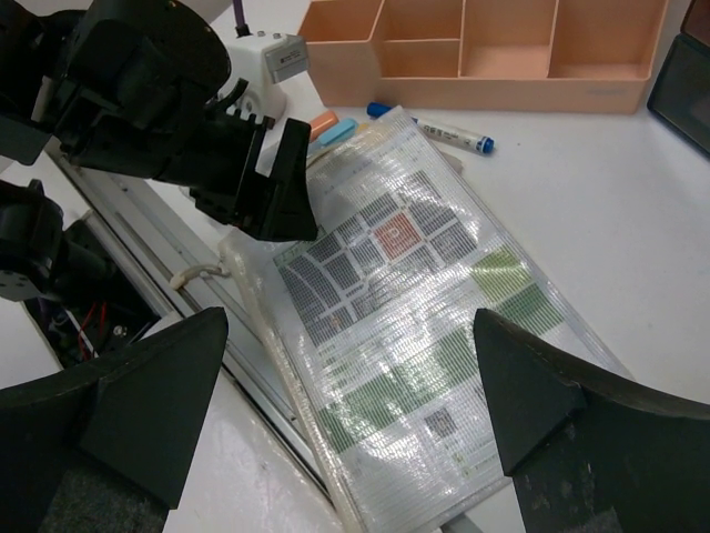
Can you measure the point at (21, 307) to the point at (200, 138) in millimetres? 382 millimetres
Is the point at (41, 229) or is the point at (203, 270) the farther one from the camera? the point at (203, 270)
Estimate, in the real 3D scene, the distance from the point at (475, 59) to the point at (203, 270). In millimetres, please. 356 millimetres
how far past the point at (211, 499) is the point at (21, 307), depth-wise
In millimetres, please. 152 millimetres
At what distance from the camera does the point at (274, 335) appear in millimetres? 408 millimetres
The point at (475, 59) is how far from the camera in millimetres? 438 millimetres
Compute the depth of the point at (200, 138) in camera coordinates. In millimetres, please. 297 millimetres
How long would a straight line from the point at (41, 229) to the point at (274, 335) be in millimetres? 225 millimetres
